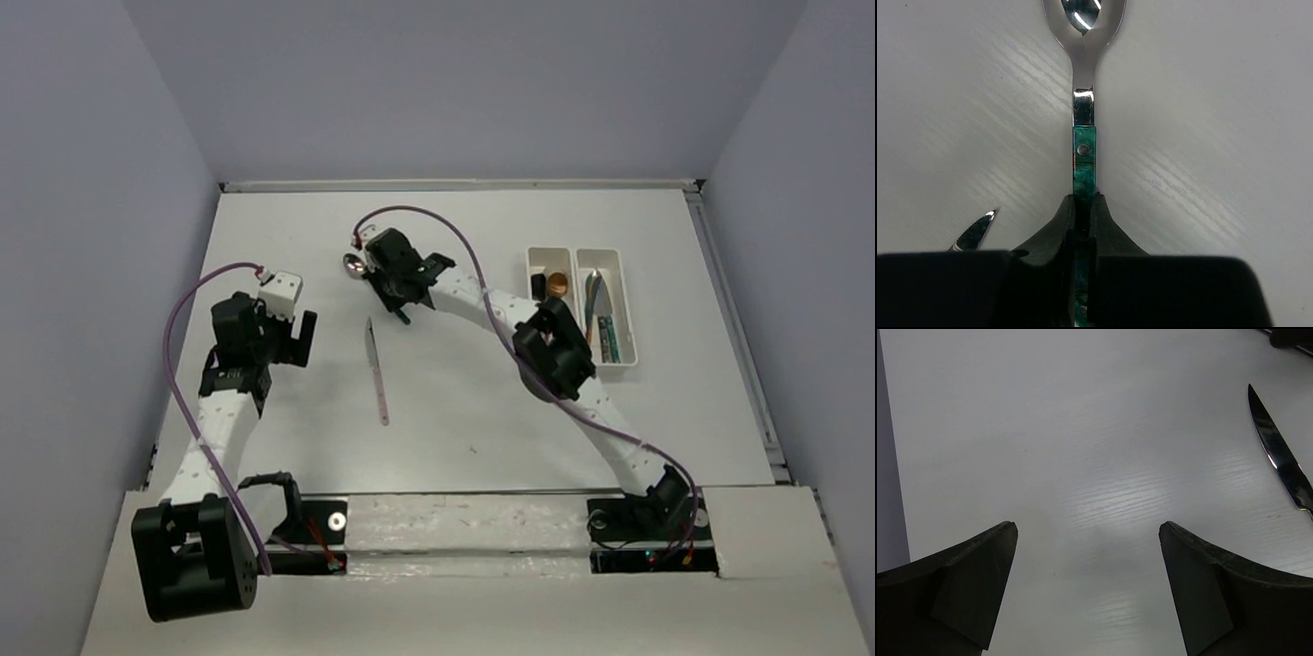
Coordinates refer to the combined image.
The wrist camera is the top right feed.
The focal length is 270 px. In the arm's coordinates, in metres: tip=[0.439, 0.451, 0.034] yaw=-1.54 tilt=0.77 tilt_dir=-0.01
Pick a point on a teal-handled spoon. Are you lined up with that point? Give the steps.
Teal-handled spoon: pixel (1084, 151)
Spot straight below the gripper: (1086, 200)
Offset right in the picture ≈ -0.001 m
Offset up in the picture ≈ 0.028 m
Picture right, in the arm's axes = (cos(yaw), sin(yaw)) = (cos(-1.54), sin(-1.54)) = (0.031, -1.000)
Picture up, in the arm's axes = (-sin(yaw), cos(yaw)) = (1.000, 0.031)
Move = offset right × picture right + offset up × picture up = -0.001 × (0.031, -1.000) + 0.028 × (1.000, 0.031) = (0.028, 0.002) m
New position = tip + move = (0.439, 0.451) + (0.028, 0.002) = (0.467, 0.453) m
Length of the move = √(0.028² + 0.002²) = 0.028 m
Lined up (within 0.02 m)? 0.028 ≥ 0.02, so no
